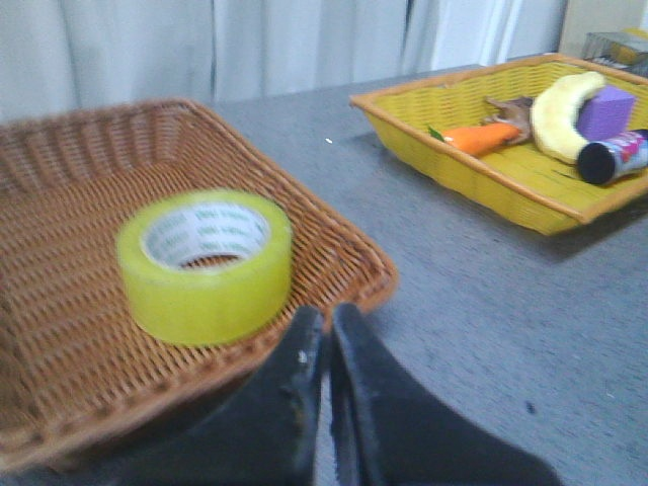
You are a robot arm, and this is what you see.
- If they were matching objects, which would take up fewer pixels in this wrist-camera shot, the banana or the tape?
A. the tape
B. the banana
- B
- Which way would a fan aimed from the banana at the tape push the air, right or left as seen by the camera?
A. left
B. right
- A
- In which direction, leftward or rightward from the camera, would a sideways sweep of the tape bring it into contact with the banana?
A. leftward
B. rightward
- B
